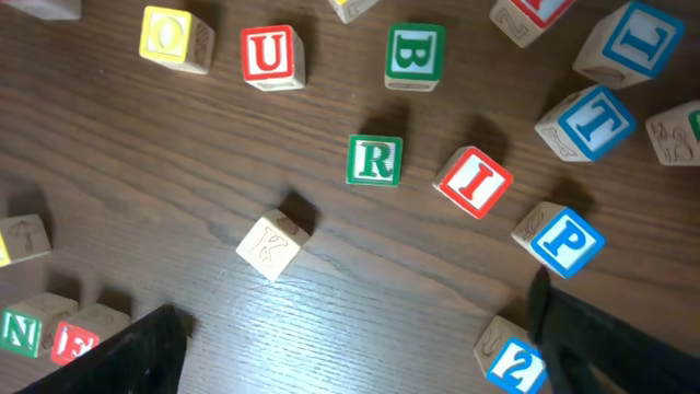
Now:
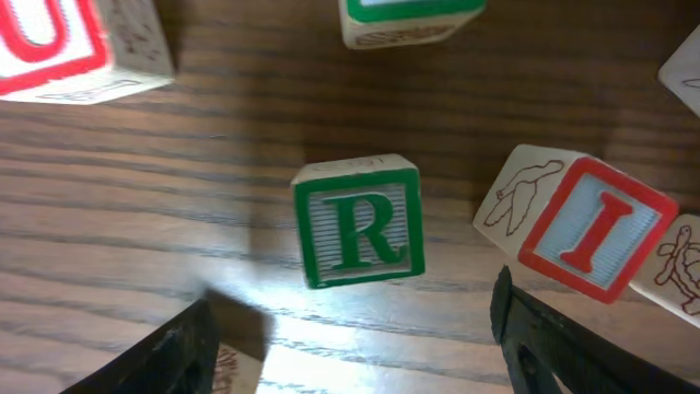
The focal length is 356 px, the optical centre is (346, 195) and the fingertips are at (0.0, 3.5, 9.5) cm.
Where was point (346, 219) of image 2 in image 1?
[369, 153]
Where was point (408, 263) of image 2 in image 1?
[391, 178]
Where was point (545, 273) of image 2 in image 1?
[451, 196]
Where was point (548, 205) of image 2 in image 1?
[456, 165]
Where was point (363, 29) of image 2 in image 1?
[391, 80]
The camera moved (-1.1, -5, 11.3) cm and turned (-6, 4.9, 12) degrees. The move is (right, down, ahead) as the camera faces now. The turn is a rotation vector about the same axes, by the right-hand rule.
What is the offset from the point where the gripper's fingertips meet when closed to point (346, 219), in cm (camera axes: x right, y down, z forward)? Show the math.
In image 1: (369, 153)
Lens distortion: small
Without the rotation = (369, 153) rotated by (6, -4.9, -12) degrees = (326, 114)
Disparity in y = 114 - 219 = -105 px
Pixels from centre = 114 - 195 = -81 px
Depth = (focal length * move down - pixels from centre * move ahead) / disparity = (356 * (-5) - (-81) * 11.3) / (-105) = (-1780 - (-915.3)) / (-105) = -864.7 / (-105) = 8.2 cm
Right of the camera = (x - centre x) * depth / focal length = (346 - 346) * 8.2 / 356 = 0.0 cm
Down from the camera = (y - centre y) * depth / focal length = (219 - 195) * 8.2 / 356 = 0.6 cm
Offset = (right, down, depth) - fingertips = (0.0, 0.6, 8.2) - (0.0, 3.5, 9.5) = (0.0, -2.9, -1.3) cm
Between the fingers? no
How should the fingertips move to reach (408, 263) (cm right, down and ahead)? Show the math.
In image 1: (391, 178)
Lens distortion: small
Without the rotation = (391, 178) rotated by (6, -4.9, -12) degrees = (352, 135)
Disparity in y = 135 - 263 = -128 px
Pixels from centre = 135 - 195 = -60 px
Depth = (focal length * move down - pixels from centre * move ahead) / disparity = (356 * (-5) - (-60) * 11.3) / (-128) = (-1780 - (-678)) / (-128) = -1102 / (-128) = 8.6 cm
Right of the camera = (x - centre x) * depth / focal length = (408 - 346) * 8.6 / 356 = 1.5 cm
Down from the camera = (y - centre y) * depth / focal length = (263 - 195) * 8.6 / 356 = 1.6 cm
Offset = (right, down, depth) - fingertips = (1.5, 1.6, 8.6) - (0.0, 3.5, 9.5) = (1.5, -1.9, -0.9) cm
Between the fingers? no
